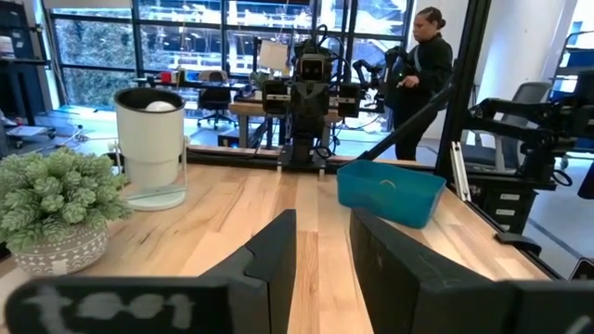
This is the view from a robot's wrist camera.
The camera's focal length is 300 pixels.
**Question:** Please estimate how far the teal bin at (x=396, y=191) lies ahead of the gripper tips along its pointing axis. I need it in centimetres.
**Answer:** 38.2 cm

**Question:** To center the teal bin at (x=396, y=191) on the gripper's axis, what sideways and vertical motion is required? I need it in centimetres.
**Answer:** right by 15.8 cm; down by 15.8 cm

